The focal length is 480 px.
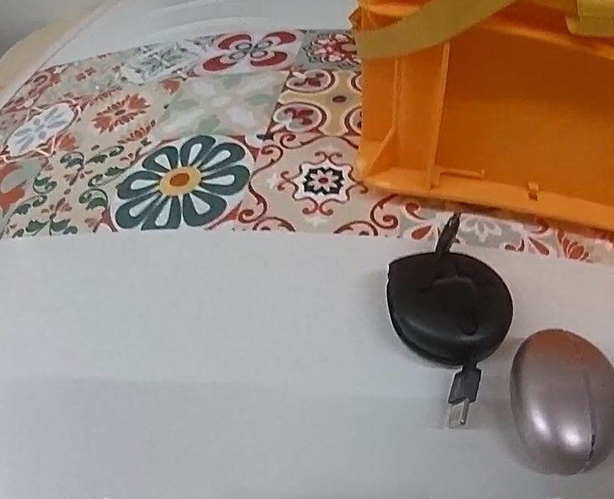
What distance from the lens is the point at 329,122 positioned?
1.087ft

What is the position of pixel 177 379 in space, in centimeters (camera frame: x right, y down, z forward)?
(-6.0, 5.8, 20.7)

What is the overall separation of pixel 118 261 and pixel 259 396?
123 millimetres

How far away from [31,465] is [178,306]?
110 millimetres

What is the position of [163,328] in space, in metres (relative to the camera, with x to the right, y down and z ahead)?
(-0.071, 0.037, 0.227)

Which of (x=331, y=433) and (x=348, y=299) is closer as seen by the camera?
(x=331, y=433)

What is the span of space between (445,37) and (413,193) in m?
0.095

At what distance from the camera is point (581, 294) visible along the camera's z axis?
0.221 metres

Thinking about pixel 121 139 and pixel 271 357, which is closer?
pixel 271 357

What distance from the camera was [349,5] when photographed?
505 mm

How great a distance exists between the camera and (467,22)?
0.564ft

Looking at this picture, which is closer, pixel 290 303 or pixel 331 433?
pixel 331 433

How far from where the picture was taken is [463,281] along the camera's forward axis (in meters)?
0.202

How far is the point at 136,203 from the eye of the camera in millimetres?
293

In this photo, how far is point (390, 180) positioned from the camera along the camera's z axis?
0.848ft

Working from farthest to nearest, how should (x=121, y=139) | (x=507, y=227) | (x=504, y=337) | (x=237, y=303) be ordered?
(x=121, y=139), (x=507, y=227), (x=237, y=303), (x=504, y=337)

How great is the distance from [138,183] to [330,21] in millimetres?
291

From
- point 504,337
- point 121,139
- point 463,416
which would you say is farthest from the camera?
point 121,139

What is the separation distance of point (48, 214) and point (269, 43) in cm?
26.2

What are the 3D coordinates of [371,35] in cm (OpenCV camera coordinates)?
(2.8, -10.2, 20.6)

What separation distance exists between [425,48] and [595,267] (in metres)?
0.151

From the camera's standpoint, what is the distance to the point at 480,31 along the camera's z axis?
18.1cm

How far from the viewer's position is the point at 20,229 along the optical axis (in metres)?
0.296
